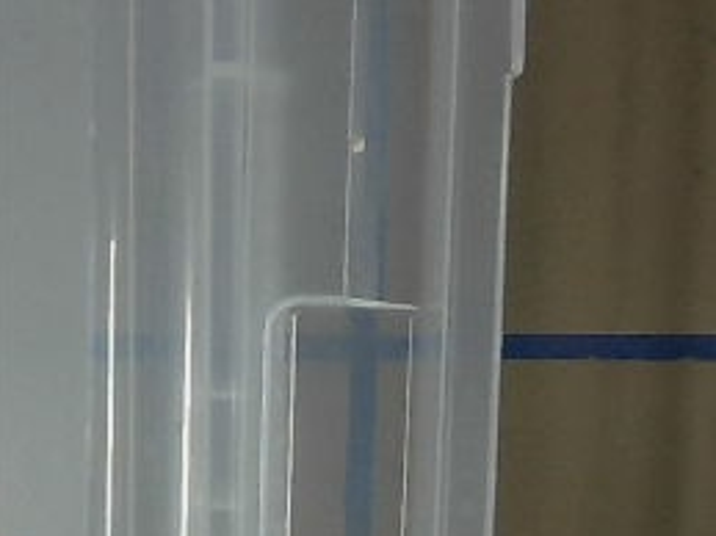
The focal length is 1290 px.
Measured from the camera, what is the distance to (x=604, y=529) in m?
0.489

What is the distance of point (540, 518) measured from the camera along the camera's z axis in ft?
1.597

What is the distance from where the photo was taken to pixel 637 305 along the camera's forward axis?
1.594 feet

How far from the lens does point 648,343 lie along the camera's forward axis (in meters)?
0.487

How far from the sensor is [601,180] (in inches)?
18.97

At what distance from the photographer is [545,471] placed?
486 millimetres

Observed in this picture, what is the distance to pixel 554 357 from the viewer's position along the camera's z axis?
48.4 centimetres

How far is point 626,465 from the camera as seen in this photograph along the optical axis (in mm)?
489

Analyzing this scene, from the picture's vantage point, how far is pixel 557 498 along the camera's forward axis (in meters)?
0.487
